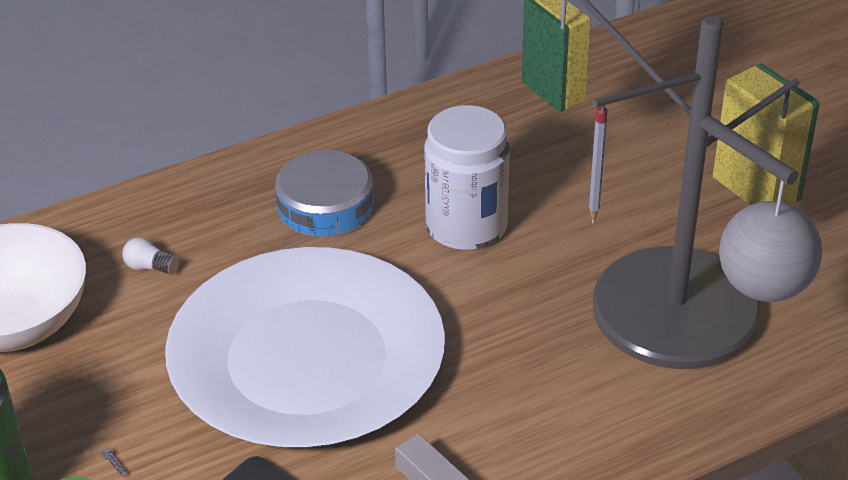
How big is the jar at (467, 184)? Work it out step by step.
True size ≈ 12.3 cm
Endpoints: (467, 105), (467, 249)
Size in pixels = 249 − 105 = 144 px
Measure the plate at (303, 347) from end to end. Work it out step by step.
True size ≈ 21.8 cm
Endpoints: (166, 347), (443, 347)
Size in pixels = 443 − 166 = 277 px
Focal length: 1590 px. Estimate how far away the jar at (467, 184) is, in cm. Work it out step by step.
Depth = focal length × true size / size in pixels = 1590 × 12.3 / 144 = 135.8 cm
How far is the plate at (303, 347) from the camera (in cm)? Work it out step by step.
Depth = focal length × true size / size in pixels = 1590 × 21.8 / 277 = 125.1 cm
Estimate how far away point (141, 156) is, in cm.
275.6
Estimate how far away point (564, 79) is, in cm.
131.4
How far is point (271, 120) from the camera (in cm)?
282.7
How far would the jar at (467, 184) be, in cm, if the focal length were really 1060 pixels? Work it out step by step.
Depth = focal length × true size / size in pixels = 1060 × 12.3 / 144 = 90.5 cm
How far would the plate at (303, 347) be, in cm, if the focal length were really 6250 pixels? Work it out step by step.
Depth = focal length × true size / size in pixels = 6250 × 21.8 / 277 = 491.9 cm
